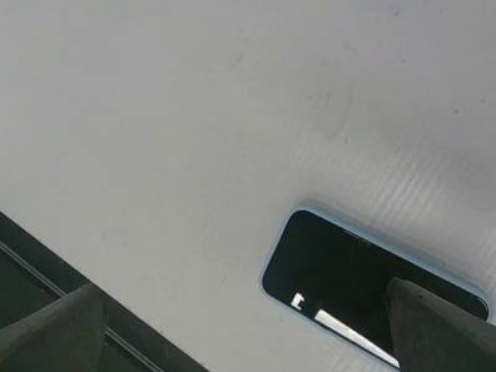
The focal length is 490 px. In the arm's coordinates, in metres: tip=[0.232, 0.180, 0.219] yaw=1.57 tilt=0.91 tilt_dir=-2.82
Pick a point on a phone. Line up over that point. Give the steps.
Phone: at (328, 271)
Spot straight below the gripper: (360, 250)
Offset right in the picture ≈ -0.021 m
Offset up in the picture ≈ -0.015 m
Picture right, in the arm's axes = (cos(yaw), sin(yaw)) = (cos(1.57), sin(1.57)) = (0.001, 1.000)
Picture up, in the arm's axes = (-sin(yaw), cos(yaw)) = (-1.000, 0.001)
Move = offset right · picture right + offset up · picture up = -0.021 · (0.001, 1.000) + (-0.015) · (-1.000, 0.001) = (0.015, -0.021) m
Goal = tip + move = (0.232, 0.180) + (0.015, -0.021) = (0.247, 0.159) m
Distance to move = √(0.015² + (-0.021)²) = 0.026 m
Lined up to begin with (within 0.02 m)? 0.026 ≥ 0.02, so no
